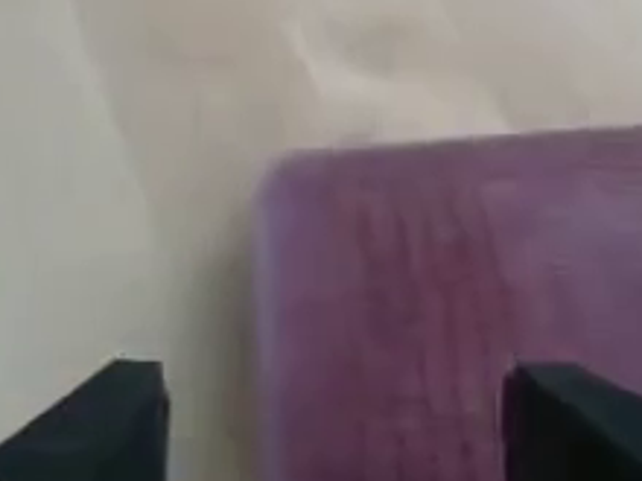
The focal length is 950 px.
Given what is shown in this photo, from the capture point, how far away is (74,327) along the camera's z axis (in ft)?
0.58

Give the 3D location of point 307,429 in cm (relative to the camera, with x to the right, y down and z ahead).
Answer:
(-0.2, 2.9, 14.4)

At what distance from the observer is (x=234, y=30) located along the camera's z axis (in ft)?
0.74

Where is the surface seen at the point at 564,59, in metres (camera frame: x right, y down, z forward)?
(0.065, -0.049, 0.261)

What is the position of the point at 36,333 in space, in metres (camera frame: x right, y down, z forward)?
(-0.053, 0.017, 0.174)

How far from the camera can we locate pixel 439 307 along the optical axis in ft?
0.51

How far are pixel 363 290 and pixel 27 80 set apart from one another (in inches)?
3.68

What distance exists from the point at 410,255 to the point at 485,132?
86mm

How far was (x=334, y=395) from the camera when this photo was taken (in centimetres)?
14.7

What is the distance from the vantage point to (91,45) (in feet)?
0.69

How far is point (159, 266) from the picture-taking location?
18.9cm

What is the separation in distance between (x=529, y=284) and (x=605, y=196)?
0.02 m

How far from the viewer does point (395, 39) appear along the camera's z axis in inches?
9.59

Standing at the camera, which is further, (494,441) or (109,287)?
(109,287)

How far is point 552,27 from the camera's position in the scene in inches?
10.44

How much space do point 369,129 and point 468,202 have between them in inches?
2.45

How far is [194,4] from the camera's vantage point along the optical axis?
0.23 meters

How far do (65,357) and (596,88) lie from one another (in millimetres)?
161

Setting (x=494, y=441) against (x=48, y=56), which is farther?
(x=48, y=56)

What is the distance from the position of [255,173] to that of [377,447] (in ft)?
0.27
